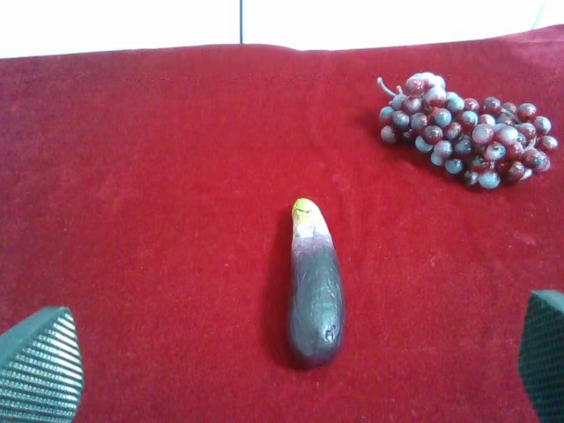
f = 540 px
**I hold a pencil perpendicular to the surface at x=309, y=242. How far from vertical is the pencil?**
Around 16°.

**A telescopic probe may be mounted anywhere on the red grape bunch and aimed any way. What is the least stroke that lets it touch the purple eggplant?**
Around 5.0 inches.

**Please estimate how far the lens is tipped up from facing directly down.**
Around 39°.

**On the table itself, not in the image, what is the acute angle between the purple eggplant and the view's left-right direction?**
Around 88°.

